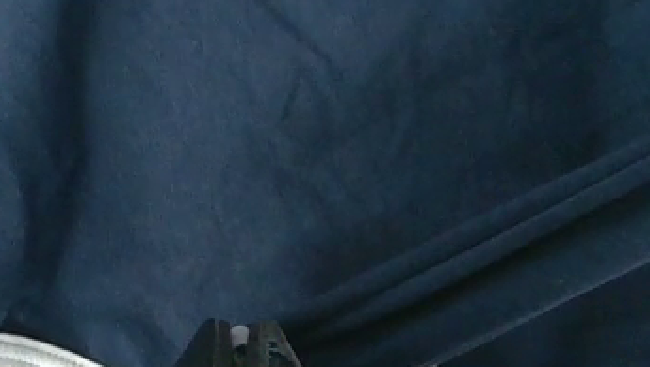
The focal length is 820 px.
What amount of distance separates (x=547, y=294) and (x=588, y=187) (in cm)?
2.2

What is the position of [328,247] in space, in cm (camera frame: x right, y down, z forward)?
(0.0, 1.4, 18.2)

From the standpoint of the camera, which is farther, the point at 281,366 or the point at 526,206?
the point at 526,206

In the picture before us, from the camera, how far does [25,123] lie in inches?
6.87

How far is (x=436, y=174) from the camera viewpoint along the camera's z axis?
18.0 centimetres

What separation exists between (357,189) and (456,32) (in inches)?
1.53

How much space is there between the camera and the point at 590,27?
17.8 centimetres

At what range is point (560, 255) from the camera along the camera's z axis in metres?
0.163

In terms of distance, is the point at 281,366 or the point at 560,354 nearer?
the point at 281,366

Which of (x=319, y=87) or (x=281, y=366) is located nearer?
(x=281, y=366)

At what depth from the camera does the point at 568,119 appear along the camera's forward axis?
0.589ft

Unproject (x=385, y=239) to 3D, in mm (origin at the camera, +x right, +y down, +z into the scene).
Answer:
(13, 13, 182)

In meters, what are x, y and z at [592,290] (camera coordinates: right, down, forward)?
(0.056, 0.023, 0.179)

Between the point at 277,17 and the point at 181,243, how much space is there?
0.054 m

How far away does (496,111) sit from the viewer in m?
0.179

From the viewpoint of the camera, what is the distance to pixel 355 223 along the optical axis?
0.182 m

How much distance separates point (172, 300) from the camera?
0.183m

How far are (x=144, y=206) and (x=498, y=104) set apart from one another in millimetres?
80

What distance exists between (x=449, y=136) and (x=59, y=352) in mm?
102

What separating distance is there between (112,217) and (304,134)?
1.87 inches

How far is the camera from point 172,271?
0.183 meters
